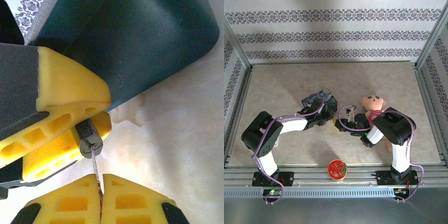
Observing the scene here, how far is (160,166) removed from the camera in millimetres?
105

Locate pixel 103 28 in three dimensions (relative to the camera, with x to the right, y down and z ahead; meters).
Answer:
(-0.004, -0.040, 0.087)

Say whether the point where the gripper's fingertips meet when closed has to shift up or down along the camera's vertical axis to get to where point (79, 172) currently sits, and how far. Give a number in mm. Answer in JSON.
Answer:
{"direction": "down", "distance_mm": 19}

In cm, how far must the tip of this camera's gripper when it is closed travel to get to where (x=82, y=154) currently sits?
1.7

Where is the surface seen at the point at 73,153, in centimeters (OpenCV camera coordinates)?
(-2.3, 2.4, 10.5)

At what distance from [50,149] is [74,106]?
0.04 meters

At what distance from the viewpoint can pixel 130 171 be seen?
4.75 inches

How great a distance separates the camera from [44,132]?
75 mm

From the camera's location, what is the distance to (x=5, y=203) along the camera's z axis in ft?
1.04

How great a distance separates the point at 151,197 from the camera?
0.07m

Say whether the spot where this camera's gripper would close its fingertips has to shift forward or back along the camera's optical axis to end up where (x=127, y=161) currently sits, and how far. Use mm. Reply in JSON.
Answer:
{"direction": "forward", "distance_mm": 33}

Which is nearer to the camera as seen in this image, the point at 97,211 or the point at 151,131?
the point at 97,211

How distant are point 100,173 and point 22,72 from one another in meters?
0.10

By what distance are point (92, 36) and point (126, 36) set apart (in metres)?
0.02

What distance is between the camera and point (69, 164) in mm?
117

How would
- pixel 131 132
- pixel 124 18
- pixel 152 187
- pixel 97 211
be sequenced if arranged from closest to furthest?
1. pixel 97 211
2. pixel 124 18
3. pixel 152 187
4. pixel 131 132

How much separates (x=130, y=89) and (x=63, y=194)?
78 mm

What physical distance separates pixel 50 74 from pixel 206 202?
87 millimetres

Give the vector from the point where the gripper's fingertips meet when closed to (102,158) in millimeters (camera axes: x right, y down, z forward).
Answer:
(-1, 1, 54)

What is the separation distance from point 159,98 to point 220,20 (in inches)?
2.14

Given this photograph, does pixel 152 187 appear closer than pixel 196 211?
No

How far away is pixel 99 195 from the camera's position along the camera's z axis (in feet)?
0.23

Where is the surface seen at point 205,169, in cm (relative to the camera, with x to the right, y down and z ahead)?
(4.3, 2.6, 8.7)

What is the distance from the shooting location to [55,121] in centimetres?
7.7

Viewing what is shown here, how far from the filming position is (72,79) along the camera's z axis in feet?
0.27

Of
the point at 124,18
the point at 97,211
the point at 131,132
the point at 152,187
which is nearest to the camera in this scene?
the point at 97,211
